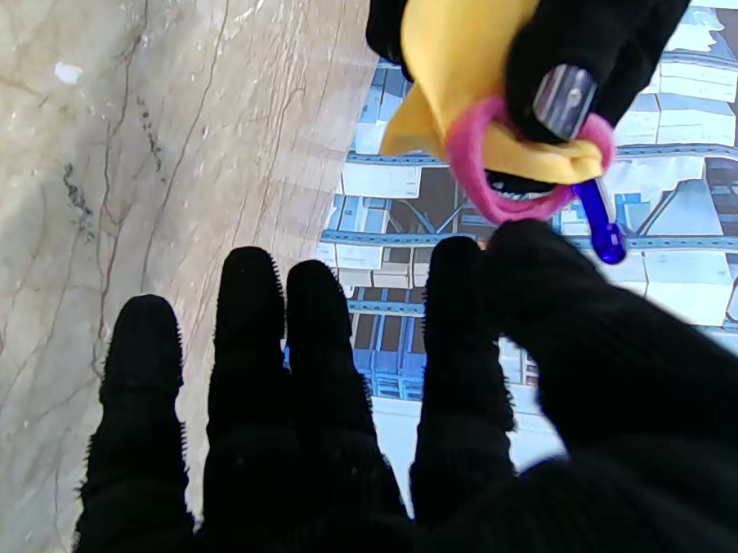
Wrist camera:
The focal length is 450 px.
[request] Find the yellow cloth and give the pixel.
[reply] column 458, row 50
